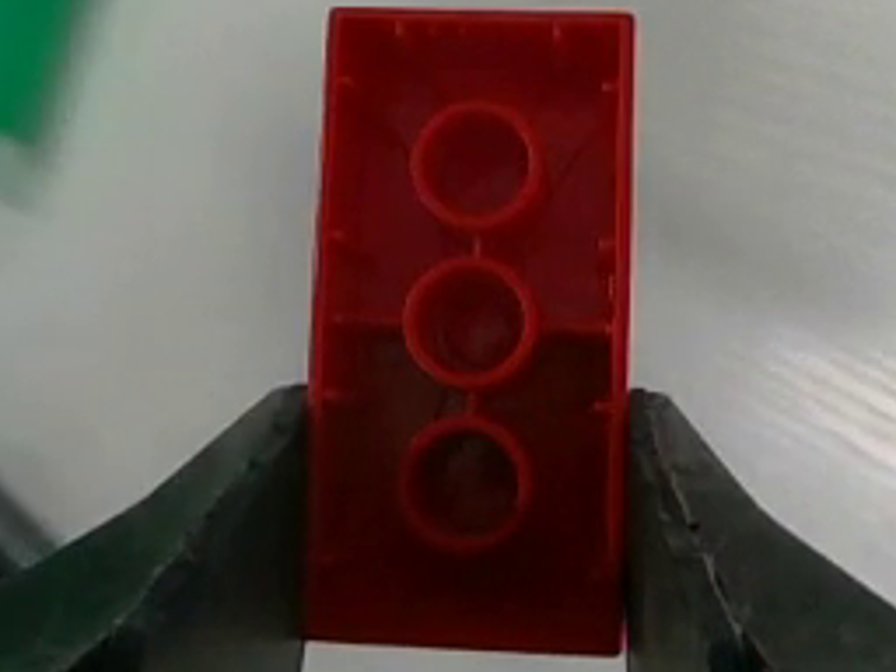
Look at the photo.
In real life, the bigger red lego is about six centimetres long.
In reality, the bigger red lego is three centimetres wide.
The distance from the camera to the bigger red lego is fourteen centimetres.
